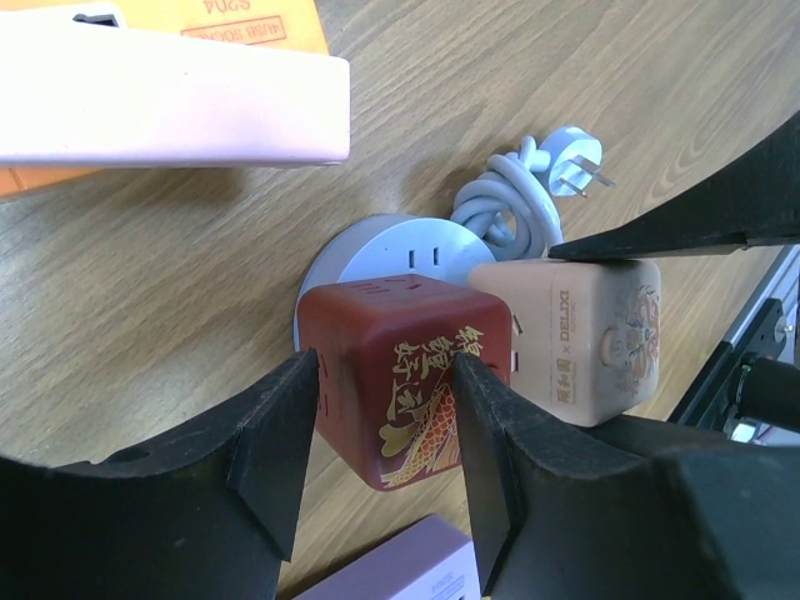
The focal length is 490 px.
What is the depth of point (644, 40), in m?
0.320
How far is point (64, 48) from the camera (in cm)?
9.6
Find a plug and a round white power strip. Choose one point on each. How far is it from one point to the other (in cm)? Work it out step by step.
Plug: at (576, 150), depth ~ 25.5 cm
Round white power strip: at (384, 244), depth ~ 19.6 cm
Difference in the image plane ~ 11.4 cm
Depth difference = 25.5 - 19.6 = 5.9 cm
Straight-line distance = sqrt(difference in the image plane**2 + depth difference**2) = sqrt(11.4**2 + 5.9**2) = 12.8 cm
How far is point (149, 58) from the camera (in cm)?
10.4
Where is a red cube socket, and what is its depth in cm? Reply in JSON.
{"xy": [388, 336], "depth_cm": 13.4}
